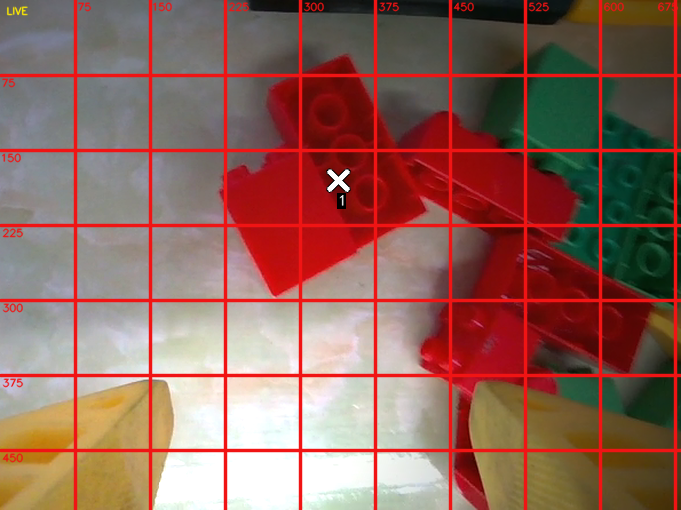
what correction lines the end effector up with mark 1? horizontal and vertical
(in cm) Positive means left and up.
[-0.6, +1.2]
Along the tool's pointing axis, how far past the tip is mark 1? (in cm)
8.0
